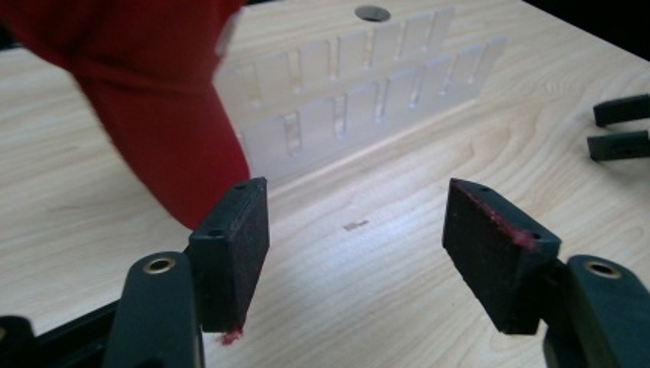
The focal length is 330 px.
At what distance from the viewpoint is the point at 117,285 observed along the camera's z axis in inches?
8.11

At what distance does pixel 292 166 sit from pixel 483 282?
0.196m

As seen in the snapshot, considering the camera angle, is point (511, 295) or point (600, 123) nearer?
point (511, 295)

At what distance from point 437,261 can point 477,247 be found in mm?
161

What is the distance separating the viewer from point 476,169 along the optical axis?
298 mm

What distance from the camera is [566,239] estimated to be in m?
0.257

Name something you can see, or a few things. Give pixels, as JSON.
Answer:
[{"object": "clear plastic rack", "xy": [361, 92]}, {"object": "red cloth", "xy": [154, 98]}]

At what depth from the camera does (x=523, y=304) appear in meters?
0.074

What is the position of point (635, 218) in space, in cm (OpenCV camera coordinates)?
(25.9, 2.9, 27.5)

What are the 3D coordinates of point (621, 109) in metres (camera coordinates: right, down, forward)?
(0.295, -0.074, 0.329)

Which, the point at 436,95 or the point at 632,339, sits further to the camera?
the point at 436,95

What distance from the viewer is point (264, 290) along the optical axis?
217 mm

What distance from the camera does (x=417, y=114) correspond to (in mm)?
317

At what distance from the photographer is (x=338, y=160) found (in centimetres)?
29.1

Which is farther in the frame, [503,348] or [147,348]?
[503,348]

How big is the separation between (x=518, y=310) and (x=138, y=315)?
0.077 m

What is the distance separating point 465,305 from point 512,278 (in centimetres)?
16.5

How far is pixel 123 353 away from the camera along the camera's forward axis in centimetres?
4.8
